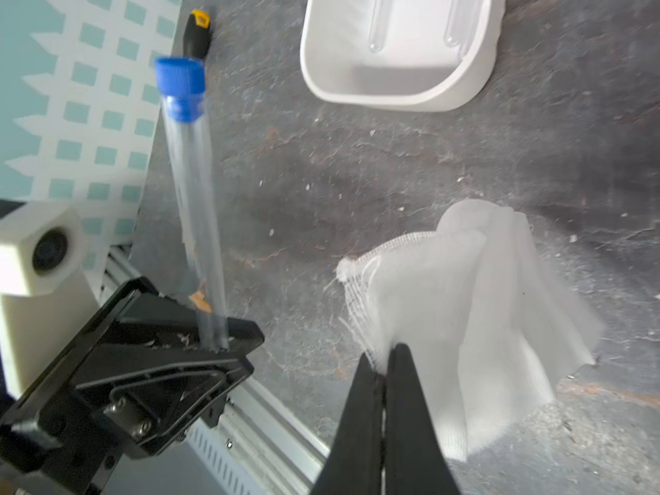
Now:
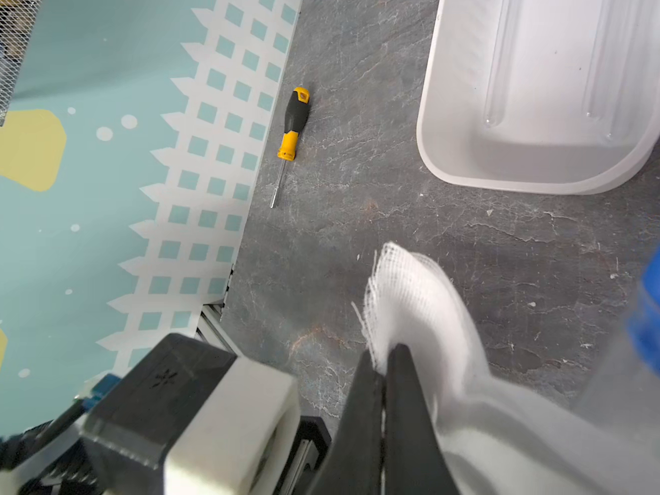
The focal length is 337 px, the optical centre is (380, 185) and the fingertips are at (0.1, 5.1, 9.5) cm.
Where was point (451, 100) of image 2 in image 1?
[335, 23]
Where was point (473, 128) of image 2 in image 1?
[358, 52]
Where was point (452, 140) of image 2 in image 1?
[335, 62]
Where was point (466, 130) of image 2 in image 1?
[350, 54]
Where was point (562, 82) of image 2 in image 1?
[433, 9]
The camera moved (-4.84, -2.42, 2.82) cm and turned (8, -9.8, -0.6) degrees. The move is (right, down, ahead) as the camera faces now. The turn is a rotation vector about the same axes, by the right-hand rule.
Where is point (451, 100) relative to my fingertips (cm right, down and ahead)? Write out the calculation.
In image 1: (335, 23)
Lens distortion: small
Without the rotation = (335, 23) rotated by (-8, 9.8, 0.6) degrees = (395, 79)
Disparity in x = 395 - 451 = -56 px
Pixels from centre = 395 - 380 = 15 px
Depth = (focal length * move right - pixels from centre * move ahead) / disparity = (337 * (-4.84) - 15 * 2.82) / (-56) = (-1631.08 - 42.3) / (-56) = -1673.38 / (-56) = 29.9 cm
Right of the camera: about 6.3 cm
Down from the camera: about -7.0 cm
From the fingertips = (right, down, depth) - fingertips = (6.3, -7.0, 29.9) - (0.1, 5.1, 9.5) = (6.2, -12.1, 20.4) cm
Between the fingers? no
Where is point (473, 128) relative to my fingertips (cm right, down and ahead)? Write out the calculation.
In image 1: (358, 52)
Lens distortion: small
Without the rotation = (358, 52) rotated by (-8, 9.8, 0.6) degrees = (417, 104)
Disparity in x = 417 - 473 = -56 px
Pixels from centre = 417 - 380 = 37 px
Depth = (focal length * move right - pixels from centre * move ahead) / disparity = (337 * (-4.84) - 37 * 2.82) / (-56) = (-1631.08 - 104.34) / (-56) = -1735.42 / (-56) = 31.0 cm
Right of the camera: about 8.5 cm
Down from the camera: about -4.9 cm
From the fingertips = (right, down, depth) - fingertips = (8.5, -4.9, 31.0) - (0.1, 5.1, 9.5) = (8.4, -10.0, 21.5) cm
Between the fingers? no
